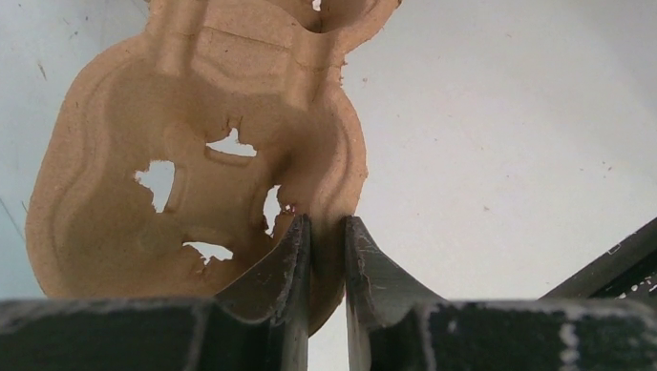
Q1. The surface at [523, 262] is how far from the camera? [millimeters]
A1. 355 millimeters or so.

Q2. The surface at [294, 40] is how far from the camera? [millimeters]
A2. 149 millimeters or so.

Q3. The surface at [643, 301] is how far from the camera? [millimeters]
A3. 342 millimeters or so.

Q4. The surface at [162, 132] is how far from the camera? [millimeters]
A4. 151 millimeters or so.

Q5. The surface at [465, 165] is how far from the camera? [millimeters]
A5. 369 millimeters or so.

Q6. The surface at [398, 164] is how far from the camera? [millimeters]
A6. 372 millimeters or so.

